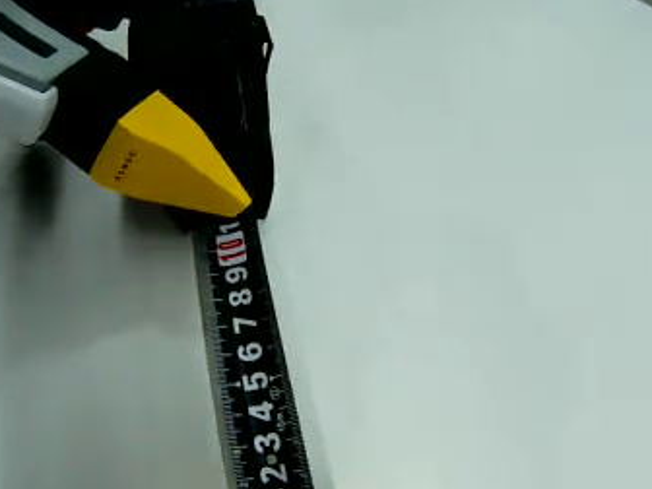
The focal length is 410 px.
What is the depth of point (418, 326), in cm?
14.7
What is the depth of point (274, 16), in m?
0.22
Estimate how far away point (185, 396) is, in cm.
14.1
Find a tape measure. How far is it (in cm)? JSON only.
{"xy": [259, 425], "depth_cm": 11.6}
